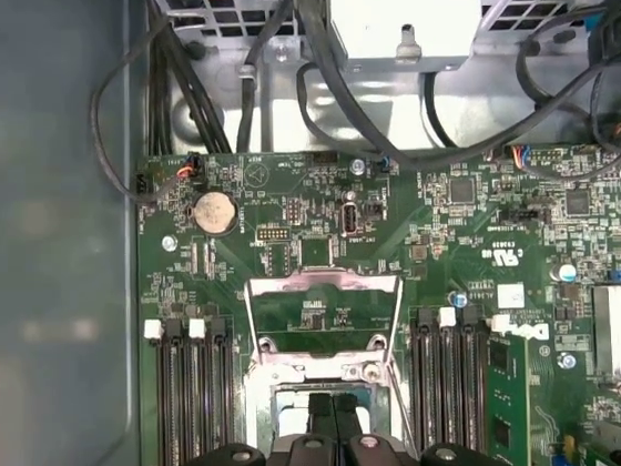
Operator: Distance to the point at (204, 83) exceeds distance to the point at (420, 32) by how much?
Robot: Roughly 0.099 m.
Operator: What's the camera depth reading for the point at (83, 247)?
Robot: Roughly 0.171 m.
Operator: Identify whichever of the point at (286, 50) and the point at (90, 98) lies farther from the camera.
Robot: The point at (286, 50).
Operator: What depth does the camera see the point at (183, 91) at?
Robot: Roughly 0.230 m.
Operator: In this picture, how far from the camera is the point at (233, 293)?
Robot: Roughly 0.217 m.
